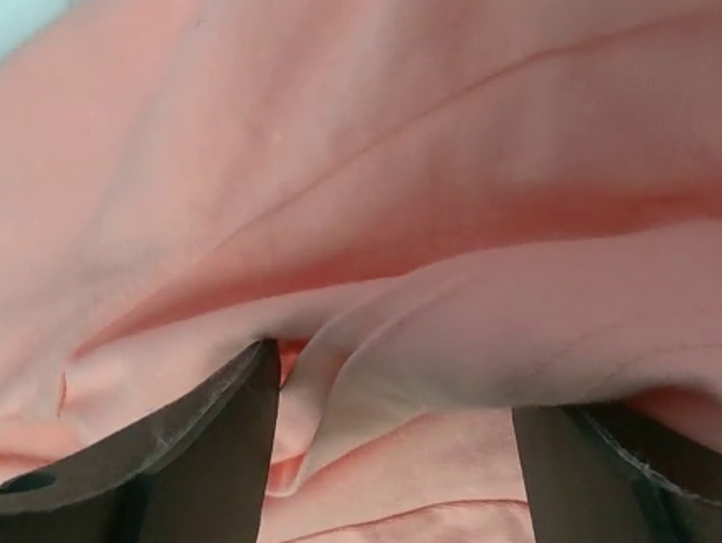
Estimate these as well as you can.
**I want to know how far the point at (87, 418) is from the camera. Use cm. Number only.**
20.7

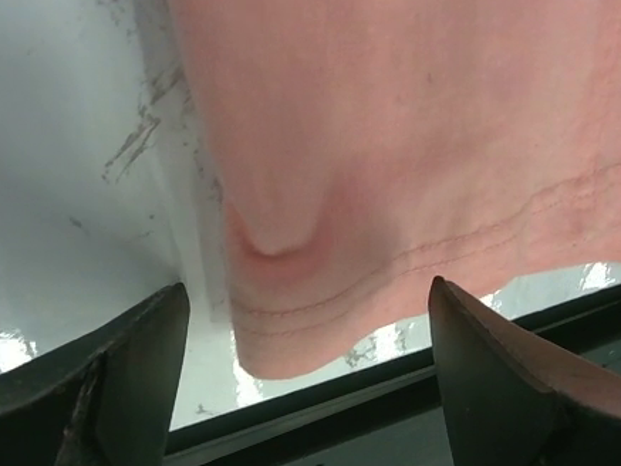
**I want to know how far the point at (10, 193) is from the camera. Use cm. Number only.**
12.0

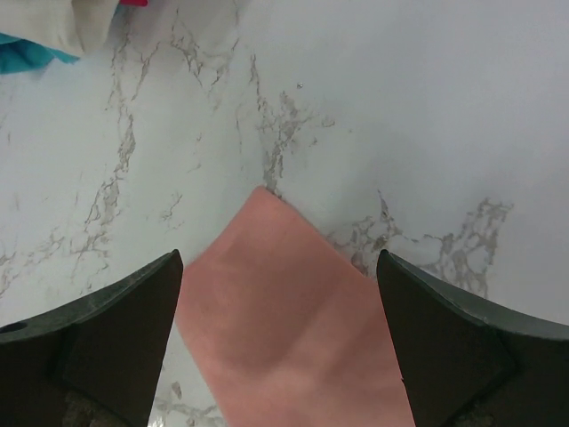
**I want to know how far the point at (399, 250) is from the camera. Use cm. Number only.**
16.2

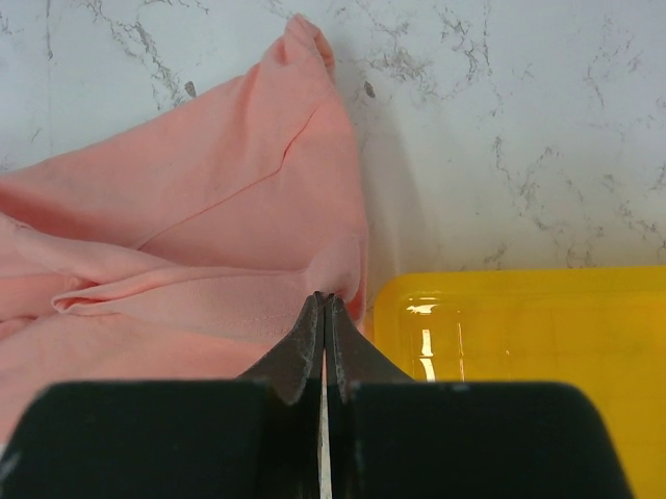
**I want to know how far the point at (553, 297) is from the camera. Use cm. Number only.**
24.0

